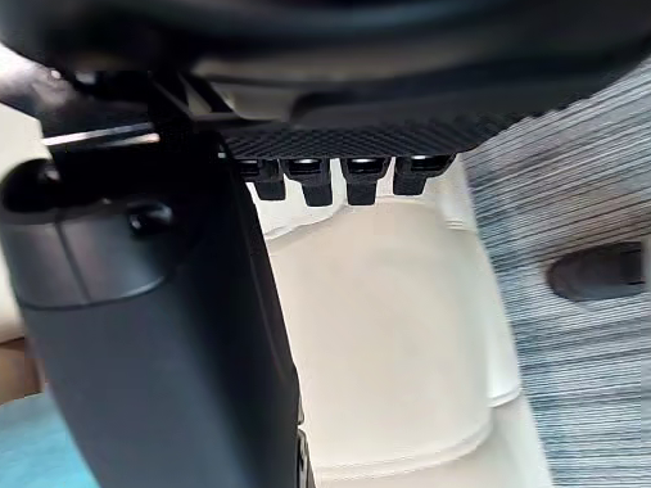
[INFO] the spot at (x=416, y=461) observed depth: 285 mm
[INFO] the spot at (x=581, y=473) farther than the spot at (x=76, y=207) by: 521 mm
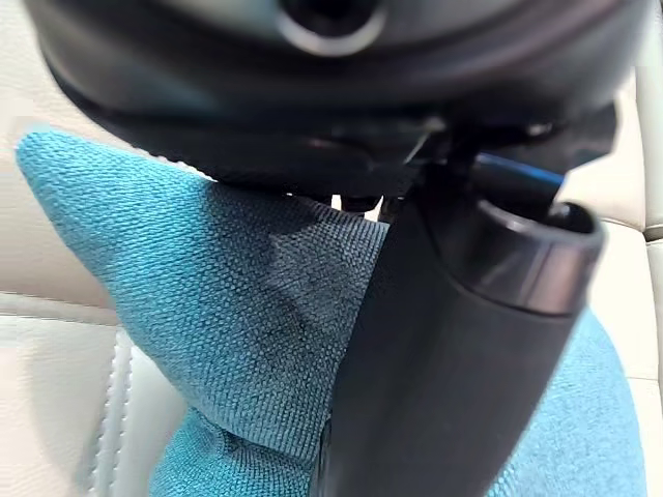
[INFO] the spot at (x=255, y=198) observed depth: 79 mm
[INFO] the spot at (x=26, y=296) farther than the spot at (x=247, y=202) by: 50 mm
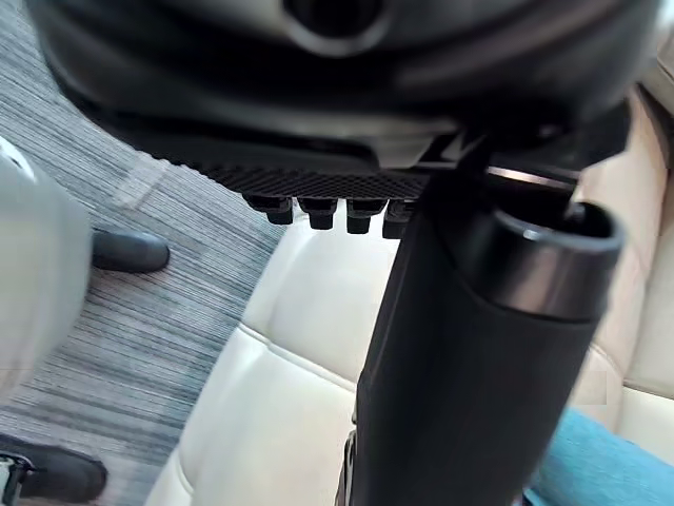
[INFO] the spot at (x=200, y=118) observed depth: 47 mm
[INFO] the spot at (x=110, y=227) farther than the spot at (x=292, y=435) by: 247 mm
